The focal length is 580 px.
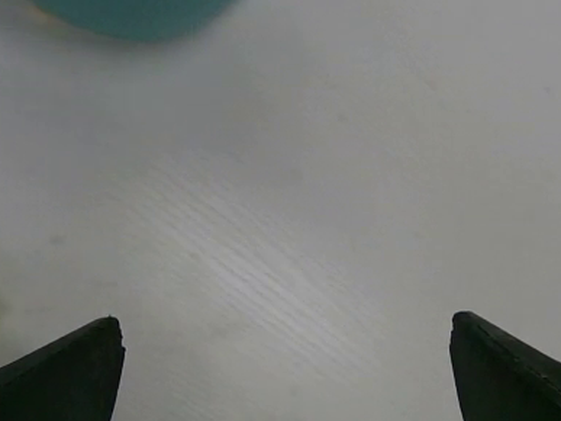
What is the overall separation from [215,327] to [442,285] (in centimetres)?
14.4

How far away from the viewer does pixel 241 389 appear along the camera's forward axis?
297mm

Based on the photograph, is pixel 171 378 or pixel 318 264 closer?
pixel 171 378

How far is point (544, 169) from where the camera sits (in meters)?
0.386

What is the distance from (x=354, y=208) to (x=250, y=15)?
12.3 centimetres

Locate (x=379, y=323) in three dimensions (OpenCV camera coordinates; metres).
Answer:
(0.058, 0.066, 0.329)

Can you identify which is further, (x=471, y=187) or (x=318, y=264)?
(x=471, y=187)

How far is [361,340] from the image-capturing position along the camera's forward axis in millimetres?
323

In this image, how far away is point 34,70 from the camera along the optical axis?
28.6cm

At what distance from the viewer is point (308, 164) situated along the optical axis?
328mm

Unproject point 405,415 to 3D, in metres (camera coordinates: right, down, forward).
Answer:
(0.073, 0.120, 0.326)

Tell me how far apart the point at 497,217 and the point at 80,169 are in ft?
0.833

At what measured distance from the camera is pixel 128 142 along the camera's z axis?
29.6 cm

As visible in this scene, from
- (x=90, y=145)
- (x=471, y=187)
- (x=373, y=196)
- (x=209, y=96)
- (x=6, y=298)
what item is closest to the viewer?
(x=6, y=298)

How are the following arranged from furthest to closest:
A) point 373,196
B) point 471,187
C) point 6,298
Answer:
1. point 471,187
2. point 373,196
3. point 6,298

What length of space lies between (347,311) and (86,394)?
216 millimetres

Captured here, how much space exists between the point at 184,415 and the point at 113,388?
0.513ft

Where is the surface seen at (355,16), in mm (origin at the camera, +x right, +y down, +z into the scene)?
(46, -116, 351)

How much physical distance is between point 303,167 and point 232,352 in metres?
0.109

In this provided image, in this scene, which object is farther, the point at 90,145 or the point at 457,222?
the point at 457,222

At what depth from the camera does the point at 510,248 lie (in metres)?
0.368

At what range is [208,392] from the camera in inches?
11.45

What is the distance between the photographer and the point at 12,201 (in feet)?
0.900
